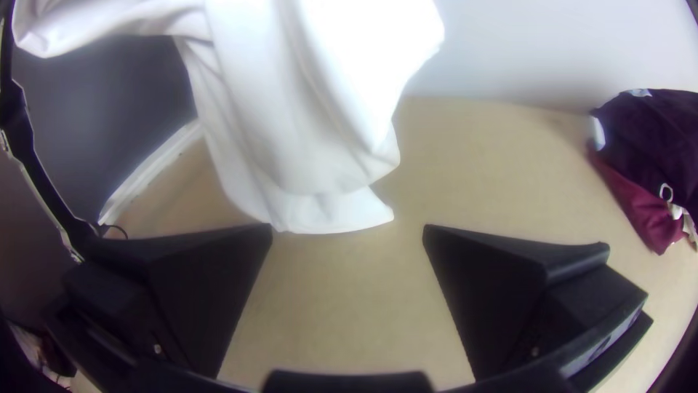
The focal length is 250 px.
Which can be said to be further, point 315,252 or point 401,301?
point 315,252

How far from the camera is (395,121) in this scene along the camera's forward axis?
44.5cm

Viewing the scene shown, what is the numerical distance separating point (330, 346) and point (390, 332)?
0.055 meters

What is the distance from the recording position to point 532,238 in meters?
0.199

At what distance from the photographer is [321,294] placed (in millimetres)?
226

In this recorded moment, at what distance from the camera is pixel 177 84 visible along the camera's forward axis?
1.019m

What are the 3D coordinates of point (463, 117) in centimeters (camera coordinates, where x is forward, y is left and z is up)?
(39.8, -19.8, 8.6)

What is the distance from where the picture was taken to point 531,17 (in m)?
0.334

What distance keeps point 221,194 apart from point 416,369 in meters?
0.415

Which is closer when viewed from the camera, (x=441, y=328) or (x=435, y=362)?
(x=435, y=362)

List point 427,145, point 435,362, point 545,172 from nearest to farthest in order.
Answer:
1. point 435,362
2. point 545,172
3. point 427,145

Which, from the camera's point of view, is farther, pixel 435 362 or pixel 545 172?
pixel 545 172

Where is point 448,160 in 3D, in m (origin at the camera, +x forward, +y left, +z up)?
(0.328, -0.136, 0.009)

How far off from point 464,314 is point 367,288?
165 millimetres

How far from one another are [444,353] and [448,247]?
0.468 feet

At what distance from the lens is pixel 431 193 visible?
0.292m

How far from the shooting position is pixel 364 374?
0.153m

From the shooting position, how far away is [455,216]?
25.5cm

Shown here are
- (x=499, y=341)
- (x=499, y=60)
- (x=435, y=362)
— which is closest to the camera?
(x=499, y=341)

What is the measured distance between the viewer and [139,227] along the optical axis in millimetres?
417

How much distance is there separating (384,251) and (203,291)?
0.213 m

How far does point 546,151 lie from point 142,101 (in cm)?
140.9

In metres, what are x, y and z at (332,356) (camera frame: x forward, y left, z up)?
(0.172, 0.015, -0.165)
